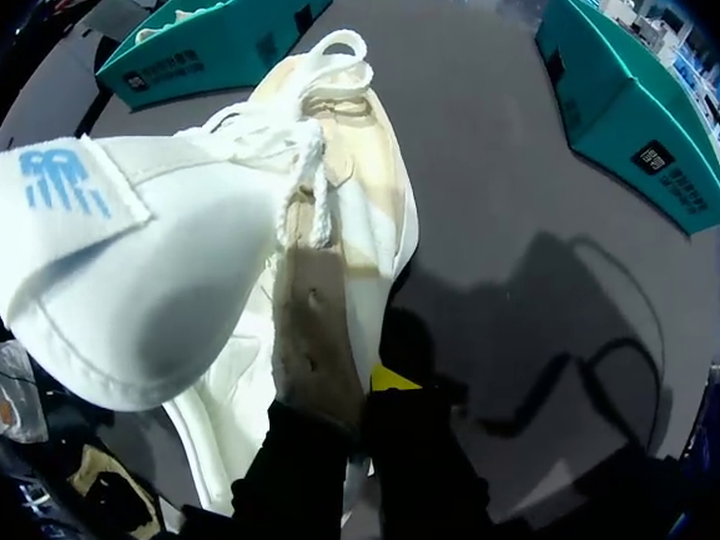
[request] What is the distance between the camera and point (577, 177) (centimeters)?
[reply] 21.4 cm
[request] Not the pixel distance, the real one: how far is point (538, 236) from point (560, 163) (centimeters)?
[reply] 10.6 cm
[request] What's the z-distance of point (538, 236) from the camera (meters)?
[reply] 0.210 m
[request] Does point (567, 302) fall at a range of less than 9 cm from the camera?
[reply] no
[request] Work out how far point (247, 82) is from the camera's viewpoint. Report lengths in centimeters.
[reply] 26.7 cm
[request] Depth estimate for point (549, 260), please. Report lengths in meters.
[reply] 0.205 m
